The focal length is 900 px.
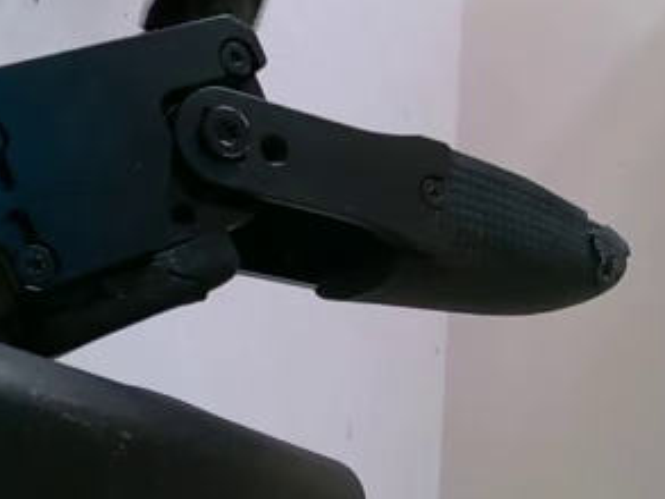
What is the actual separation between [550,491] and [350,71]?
0.362 m

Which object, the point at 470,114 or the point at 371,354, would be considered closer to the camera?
the point at 371,354

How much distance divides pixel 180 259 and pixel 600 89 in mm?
725

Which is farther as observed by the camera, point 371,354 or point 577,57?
point 577,57

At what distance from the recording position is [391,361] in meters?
0.610

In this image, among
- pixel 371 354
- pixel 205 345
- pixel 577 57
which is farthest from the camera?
pixel 577 57

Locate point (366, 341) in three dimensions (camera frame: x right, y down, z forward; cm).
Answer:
(2.1, 5.8, 56.3)

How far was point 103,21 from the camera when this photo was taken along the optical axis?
0.977ft

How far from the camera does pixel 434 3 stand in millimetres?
700

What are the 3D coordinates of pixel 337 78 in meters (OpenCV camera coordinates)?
(0.002, -0.096, 0.504)

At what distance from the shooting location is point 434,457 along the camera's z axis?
702 mm

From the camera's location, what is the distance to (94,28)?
294 mm

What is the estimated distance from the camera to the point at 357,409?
548mm

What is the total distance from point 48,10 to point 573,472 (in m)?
0.546

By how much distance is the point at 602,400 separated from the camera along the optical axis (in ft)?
2.265

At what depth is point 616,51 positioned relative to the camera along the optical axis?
2.511 ft

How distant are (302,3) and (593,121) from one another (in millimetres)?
375

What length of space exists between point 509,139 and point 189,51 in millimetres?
693

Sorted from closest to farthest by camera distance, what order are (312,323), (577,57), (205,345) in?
(205,345), (312,323), (577,57)

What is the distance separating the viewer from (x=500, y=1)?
79.6 cm

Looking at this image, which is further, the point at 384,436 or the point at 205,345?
the point at 384,436

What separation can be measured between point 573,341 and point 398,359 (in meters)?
0.167

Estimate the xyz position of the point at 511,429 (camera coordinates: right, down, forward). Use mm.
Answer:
(139, 140, 700)
